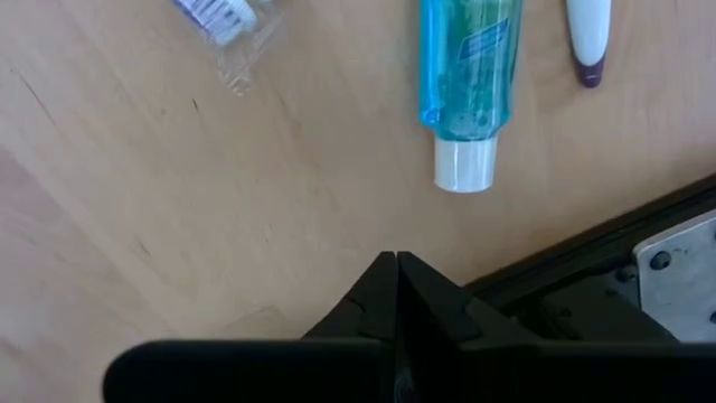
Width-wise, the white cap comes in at 2 centimetres.
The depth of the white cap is 12 centimetres.
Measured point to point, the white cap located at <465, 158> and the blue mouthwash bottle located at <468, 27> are 4 centimetres apart.
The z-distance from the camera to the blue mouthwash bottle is 10 centimetres.
